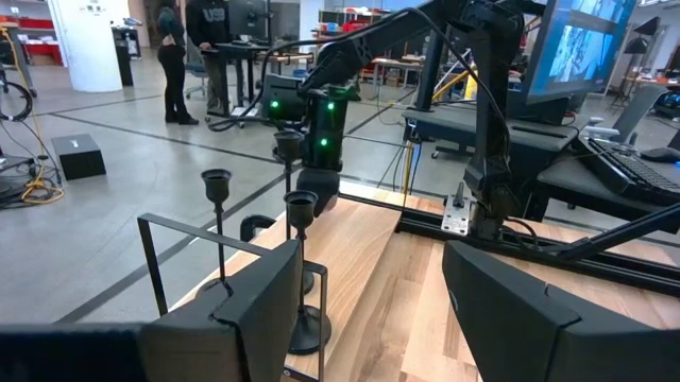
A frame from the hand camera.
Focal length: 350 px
Query: Along the viewing direction, how far away is point (x=429, y=285) (centimeters)?
Result: 72
Query: So how far away from us is point (x=171, y=335) in this picture (centimeters)?
Result: 4
Query: Of point (x=495, y=270) and point (x=660, y=268), which lies nearer to the camera?
Result: point (x=495, y=270)
Query: From the camera, how far is point (x=64, y=32) (centimeters)?
Result: 404
Query: 7 cm: is point (x=49, y=363) farther than that from the camera? Reply YES or NO.
Result: NO
Query: How far does point (x=575, y=267) lie from the point of view of this shot (centimeters)?
Result: 80
Query: How far is point (x=429, y=285) to point (x=171, y=335) (centimeters)?
Result: 73
